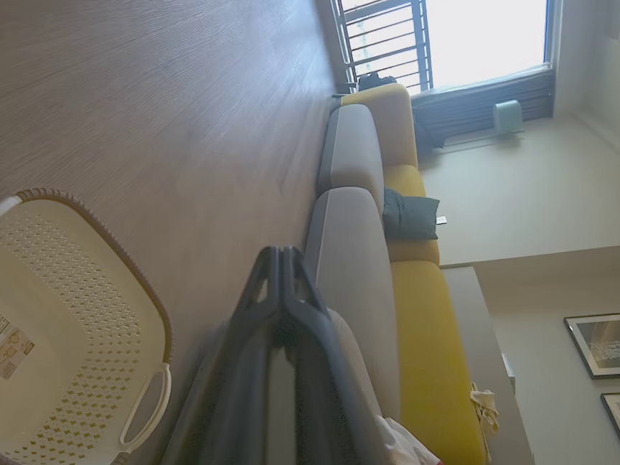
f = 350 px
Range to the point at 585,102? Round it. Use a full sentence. Measured from the camera, the point at 585,102 is 3.3 m away.
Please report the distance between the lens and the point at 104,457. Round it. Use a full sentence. The camera's distance to the point at 104,457 comes out to 0.4 m.
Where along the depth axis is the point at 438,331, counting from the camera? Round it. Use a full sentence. The distance from the camera to the point at 438,331 is 1.7 m.
